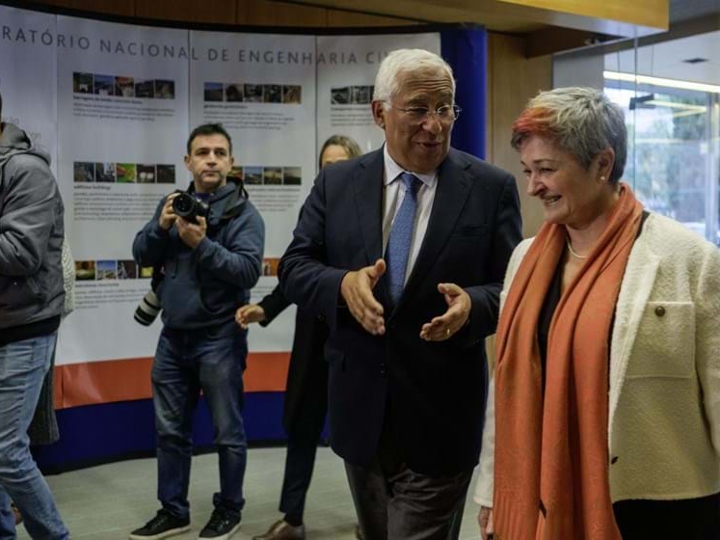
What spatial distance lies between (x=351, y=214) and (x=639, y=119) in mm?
4096

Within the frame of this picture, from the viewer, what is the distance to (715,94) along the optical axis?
5.53m

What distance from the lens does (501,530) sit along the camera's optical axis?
1.80 meters

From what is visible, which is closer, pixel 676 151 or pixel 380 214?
pixel 380 214

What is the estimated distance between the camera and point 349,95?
4993 millimetres

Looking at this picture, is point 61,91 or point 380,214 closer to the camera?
point 380,214

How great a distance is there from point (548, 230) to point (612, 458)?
49 centimetres

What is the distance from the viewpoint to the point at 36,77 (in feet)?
14.4

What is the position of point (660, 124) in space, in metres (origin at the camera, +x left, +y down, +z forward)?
(-2.02, -0.97, 5.98)

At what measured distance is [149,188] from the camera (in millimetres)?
4755

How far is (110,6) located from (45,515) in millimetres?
2964

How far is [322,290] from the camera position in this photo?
6.85 feet

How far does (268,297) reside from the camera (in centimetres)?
363

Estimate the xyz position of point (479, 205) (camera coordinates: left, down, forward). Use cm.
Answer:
(-29, -15, 214)

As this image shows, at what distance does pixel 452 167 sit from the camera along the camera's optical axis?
2.18 metres

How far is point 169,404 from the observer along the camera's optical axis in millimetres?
3592

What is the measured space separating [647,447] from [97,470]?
12.4ft

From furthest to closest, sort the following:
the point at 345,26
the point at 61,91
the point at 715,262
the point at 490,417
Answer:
the point at 345,26, the point at 61,91, the point at 490,417, the point at 715,262

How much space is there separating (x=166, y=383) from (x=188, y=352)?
160 mm

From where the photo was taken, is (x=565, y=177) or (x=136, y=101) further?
(x=136, y=101)

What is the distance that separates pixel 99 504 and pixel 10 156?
1.98 meters

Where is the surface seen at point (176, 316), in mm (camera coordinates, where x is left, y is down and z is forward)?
(722, 184, 3526)

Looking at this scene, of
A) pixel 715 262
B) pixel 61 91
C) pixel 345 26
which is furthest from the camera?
pixel 345 26
